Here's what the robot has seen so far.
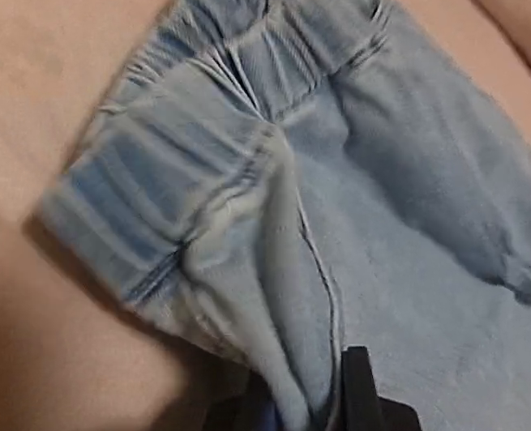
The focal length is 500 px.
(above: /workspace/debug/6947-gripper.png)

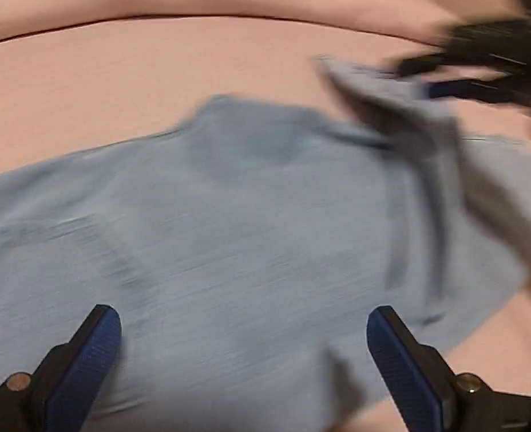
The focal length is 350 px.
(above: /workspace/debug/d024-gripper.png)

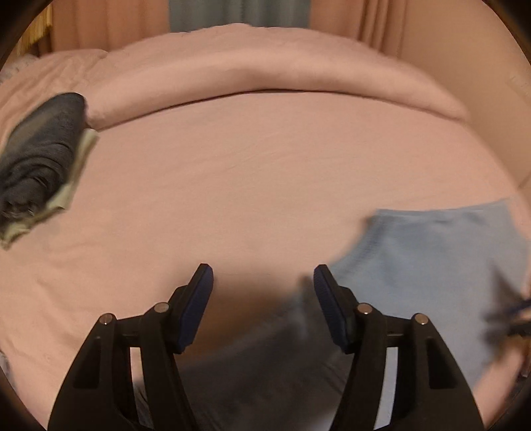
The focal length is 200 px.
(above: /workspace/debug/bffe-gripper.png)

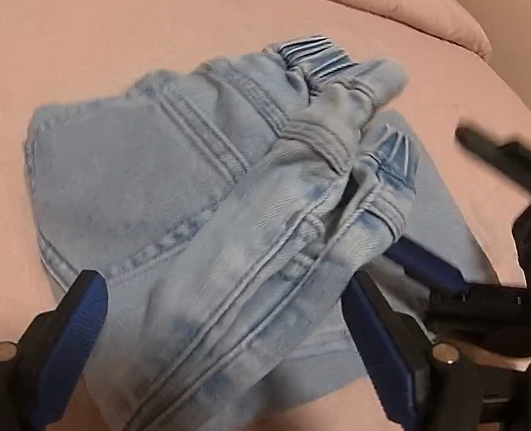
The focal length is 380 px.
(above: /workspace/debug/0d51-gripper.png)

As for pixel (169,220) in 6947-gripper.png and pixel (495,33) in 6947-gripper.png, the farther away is pixel (495,33) in 6947-gripper.png.
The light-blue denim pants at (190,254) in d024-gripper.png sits 174mm from the camera.
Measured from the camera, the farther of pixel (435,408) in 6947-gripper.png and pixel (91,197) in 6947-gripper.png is pixel (435,408) in 6947-gripper.png.
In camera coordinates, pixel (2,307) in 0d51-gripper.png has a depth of 131mm.
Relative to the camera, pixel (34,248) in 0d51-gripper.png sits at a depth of 153mm.
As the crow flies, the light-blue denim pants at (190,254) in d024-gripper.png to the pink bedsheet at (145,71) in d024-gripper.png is 224mm.
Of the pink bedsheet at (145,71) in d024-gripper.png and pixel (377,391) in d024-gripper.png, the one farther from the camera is the pink bedsheet at (145,71) in d024-gripper.png.
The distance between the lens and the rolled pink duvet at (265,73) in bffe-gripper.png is 237mm.
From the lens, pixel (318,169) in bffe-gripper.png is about 187mm away.
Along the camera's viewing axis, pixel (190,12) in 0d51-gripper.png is 338mm out.
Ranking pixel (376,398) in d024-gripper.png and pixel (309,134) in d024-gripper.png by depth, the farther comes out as pixel (309,134) in d024-gripper.png.
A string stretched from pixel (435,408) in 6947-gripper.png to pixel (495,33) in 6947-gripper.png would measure 432mm.
